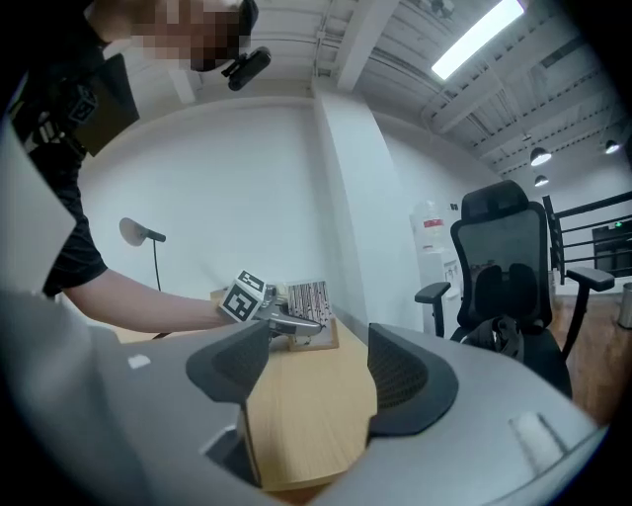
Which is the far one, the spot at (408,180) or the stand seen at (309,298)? The spot at (408,180) is deeper.
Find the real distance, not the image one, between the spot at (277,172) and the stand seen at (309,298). The distance is about 111.2cm.
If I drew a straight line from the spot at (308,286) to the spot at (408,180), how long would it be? Just about 173.7cm.
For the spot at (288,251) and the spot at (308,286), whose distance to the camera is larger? It would be the spot at (288,251).
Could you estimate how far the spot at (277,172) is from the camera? I'd say 108.9cm.
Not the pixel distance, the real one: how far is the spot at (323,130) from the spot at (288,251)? I get 107.6cm.
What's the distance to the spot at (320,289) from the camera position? Roughly 30.0cm.
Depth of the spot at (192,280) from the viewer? Somewhere near 87.3cm.
